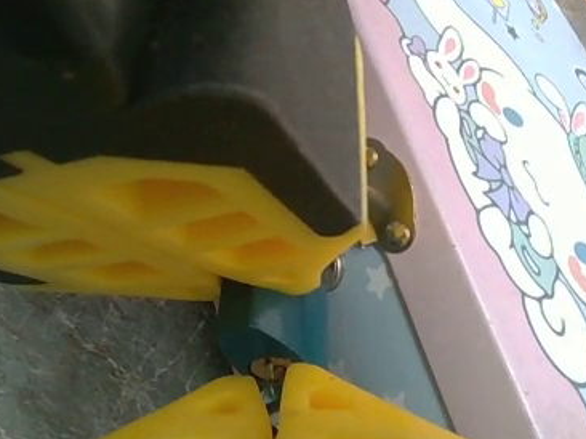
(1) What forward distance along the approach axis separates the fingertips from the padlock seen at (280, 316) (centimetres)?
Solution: Along the gripper's pointing direction, the padlock seen at (280, 316) lies ahead of the fingertips by 0.7cm.
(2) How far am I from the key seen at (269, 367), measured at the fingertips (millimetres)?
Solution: Right now, the key seen at (269, 367) is 5mm from the gripper tips.
